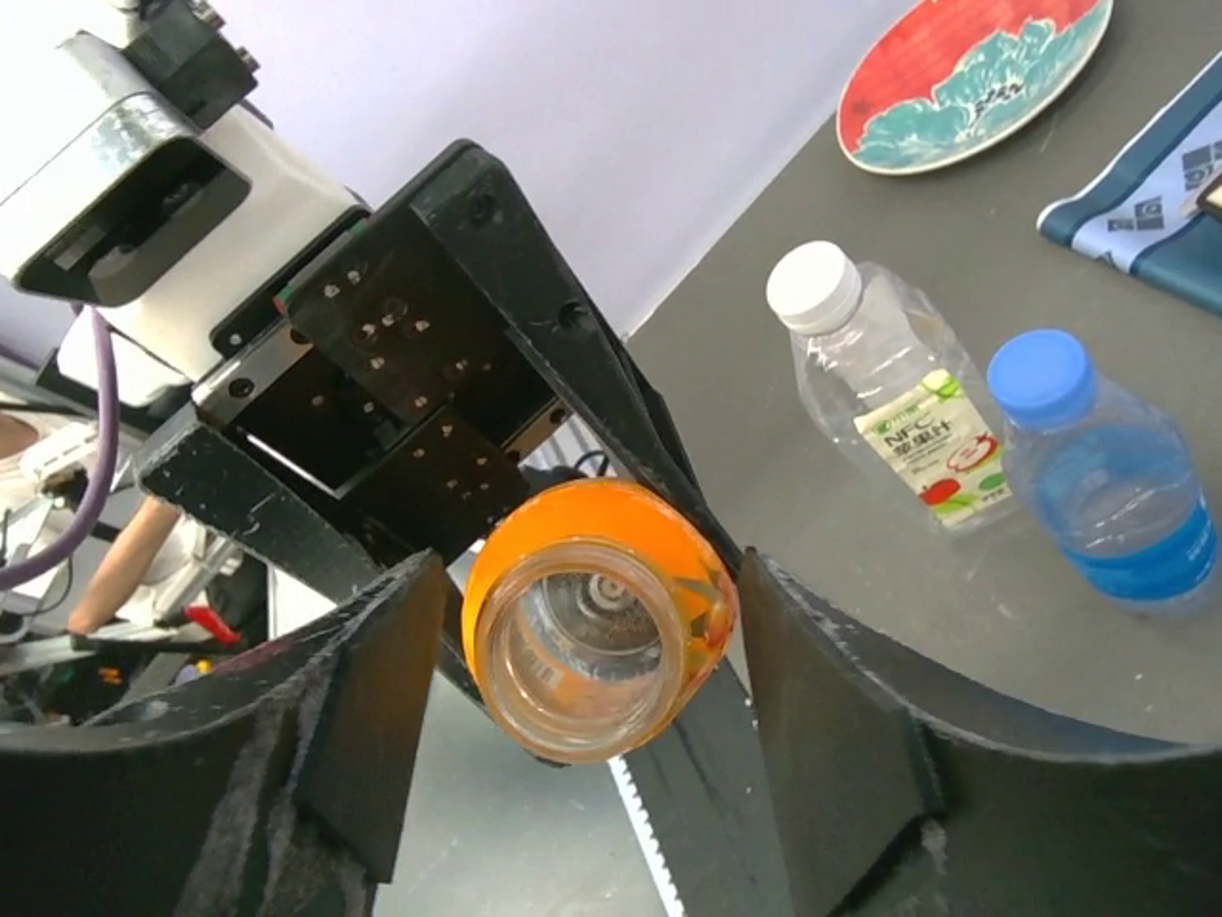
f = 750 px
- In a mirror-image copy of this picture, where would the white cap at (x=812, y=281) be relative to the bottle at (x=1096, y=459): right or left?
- right
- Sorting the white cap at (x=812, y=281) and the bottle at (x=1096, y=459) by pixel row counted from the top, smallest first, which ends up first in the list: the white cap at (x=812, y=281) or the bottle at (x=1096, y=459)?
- the white cap
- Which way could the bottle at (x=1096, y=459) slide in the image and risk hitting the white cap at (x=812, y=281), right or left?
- left
